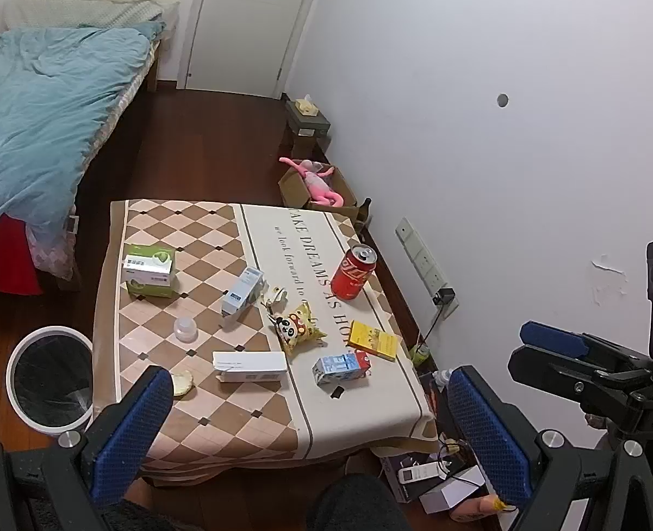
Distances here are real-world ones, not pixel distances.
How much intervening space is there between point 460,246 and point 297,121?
1.20m

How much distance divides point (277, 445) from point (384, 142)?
1.34m

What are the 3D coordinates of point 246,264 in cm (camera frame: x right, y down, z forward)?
(-16.8, -0.2, 68.5)

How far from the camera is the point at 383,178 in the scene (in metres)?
1.46

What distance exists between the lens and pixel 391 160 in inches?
55.33

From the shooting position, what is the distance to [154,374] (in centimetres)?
9.8

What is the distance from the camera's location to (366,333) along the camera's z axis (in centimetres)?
64.8

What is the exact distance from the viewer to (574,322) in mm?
692

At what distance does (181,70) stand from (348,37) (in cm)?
144.7

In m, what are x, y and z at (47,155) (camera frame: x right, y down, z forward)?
(-0.666, -0.272, 0.561)

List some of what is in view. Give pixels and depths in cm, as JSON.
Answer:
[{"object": "blue-white carton", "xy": [243, 290], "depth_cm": 59.1}, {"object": "long white box", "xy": [250, 366], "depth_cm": 48.1}, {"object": "white bin", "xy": [51, 380], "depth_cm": 59.5}, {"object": "low table", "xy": [220, 437], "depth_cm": 43.0}, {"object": "small milk carton", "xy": [342, 369], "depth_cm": 53.1}, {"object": "red can", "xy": [353, 274], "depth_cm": 65.4}]

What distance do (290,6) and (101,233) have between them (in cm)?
229.3

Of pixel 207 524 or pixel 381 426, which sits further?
pixel 207 524

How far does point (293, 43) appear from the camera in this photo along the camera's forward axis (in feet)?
7.80

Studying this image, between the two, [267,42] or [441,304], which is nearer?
[441,304]

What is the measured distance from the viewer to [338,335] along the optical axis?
0.64 metres

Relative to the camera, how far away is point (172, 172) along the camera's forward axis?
153.4 centimetres

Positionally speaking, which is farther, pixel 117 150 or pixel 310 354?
pixel 117 150
